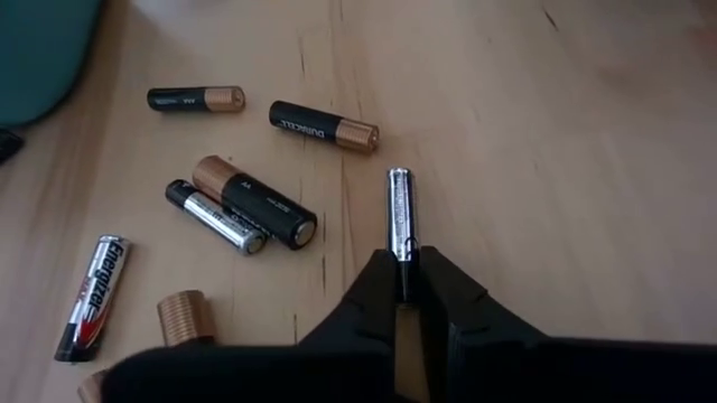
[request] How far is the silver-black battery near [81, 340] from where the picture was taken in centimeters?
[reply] 11.8
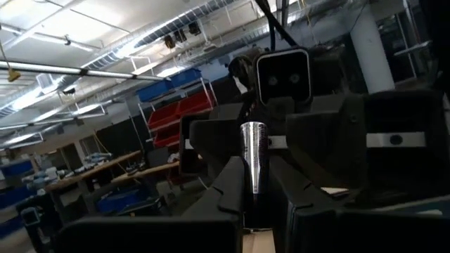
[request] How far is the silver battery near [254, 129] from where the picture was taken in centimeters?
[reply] 10.1
